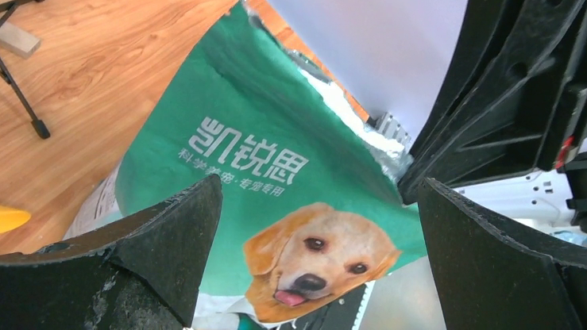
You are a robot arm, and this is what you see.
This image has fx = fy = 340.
Input: How far is the yellow scoop from where the fingertips are (centimetres)? Leave out the unit.
Output: 31.9
Input: Give the depth of the bag at pixel 319,230 relative to the camera. Measure in centimetres. Leave out the unit.
Output: 21.3
